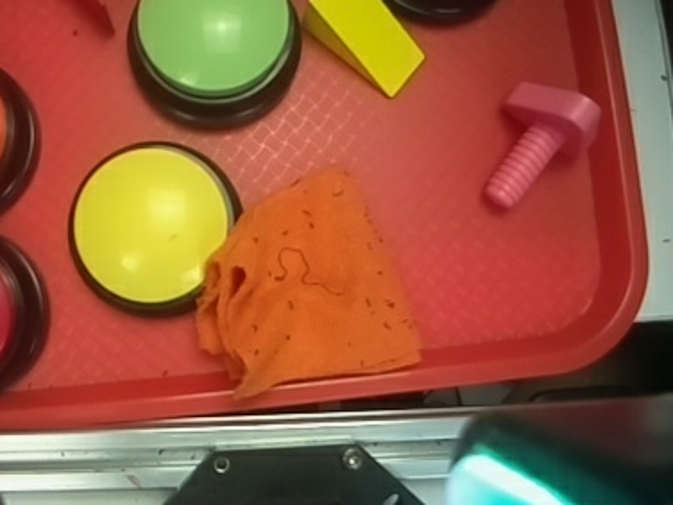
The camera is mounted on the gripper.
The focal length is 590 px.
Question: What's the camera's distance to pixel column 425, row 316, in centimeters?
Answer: It's 32.9 cm away.

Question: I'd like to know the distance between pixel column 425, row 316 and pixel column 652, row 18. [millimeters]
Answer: Estimated: 240 mm.

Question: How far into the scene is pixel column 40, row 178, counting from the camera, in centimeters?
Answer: About 30.0 cm.

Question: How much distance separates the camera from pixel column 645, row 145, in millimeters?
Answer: I'd estimate 380 mm.

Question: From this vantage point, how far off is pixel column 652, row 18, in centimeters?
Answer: About 38.9 cm from the camera.

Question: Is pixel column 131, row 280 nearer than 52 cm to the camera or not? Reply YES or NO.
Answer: YES

